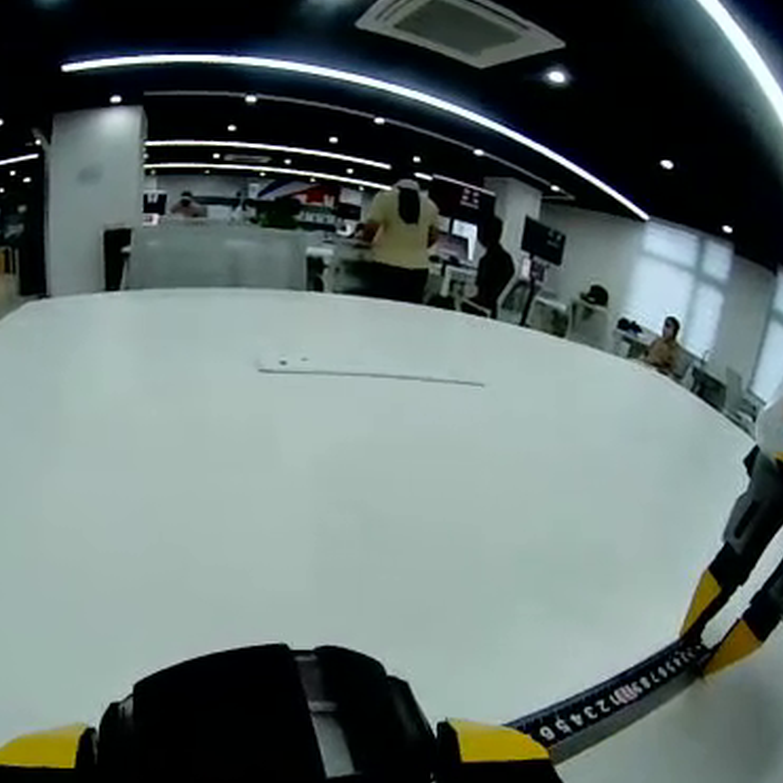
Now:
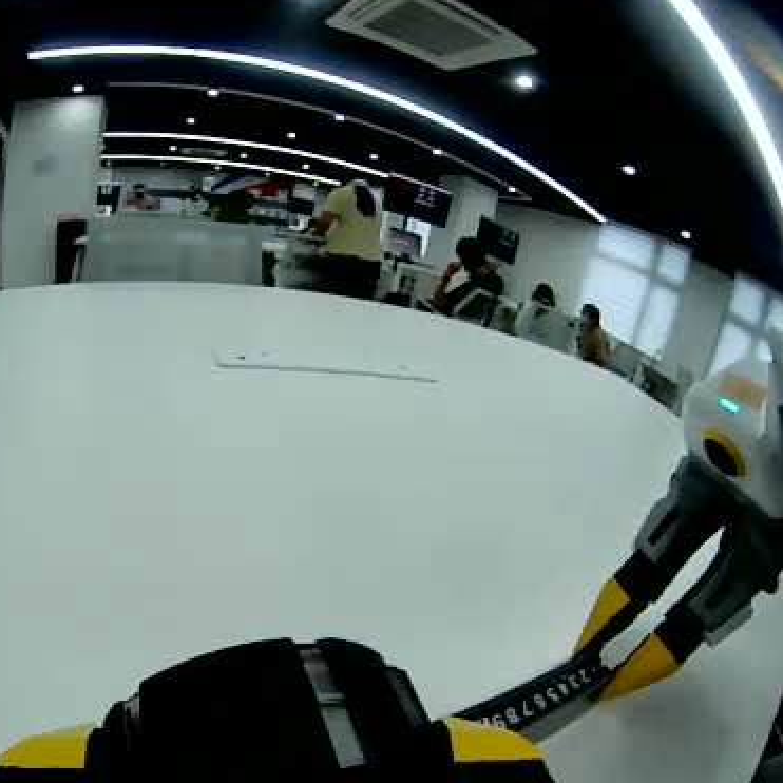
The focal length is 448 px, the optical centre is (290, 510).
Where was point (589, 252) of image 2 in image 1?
[635, 250]
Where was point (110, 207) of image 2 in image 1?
[157, 216]
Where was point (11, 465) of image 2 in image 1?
[48, 469]
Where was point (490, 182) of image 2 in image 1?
[533, 182]
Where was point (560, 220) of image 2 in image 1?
[604, 219]
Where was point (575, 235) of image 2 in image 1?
[620, 233]
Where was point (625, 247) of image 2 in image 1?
[670, 246]
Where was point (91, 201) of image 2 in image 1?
[138, 210]
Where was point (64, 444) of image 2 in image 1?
[101, 449]
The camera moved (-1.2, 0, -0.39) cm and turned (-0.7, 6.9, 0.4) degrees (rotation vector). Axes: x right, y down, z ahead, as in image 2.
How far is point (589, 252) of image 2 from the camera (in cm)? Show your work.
In image 1: (635, 250)
Lens distortion: too large to triangulate
Estimated depth ≈ 455.5 cm
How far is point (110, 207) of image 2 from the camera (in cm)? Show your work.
In image 1: (157, 216)
Lens distortion: too large to triangulate
Estimated depth ≈ 474.1 cm
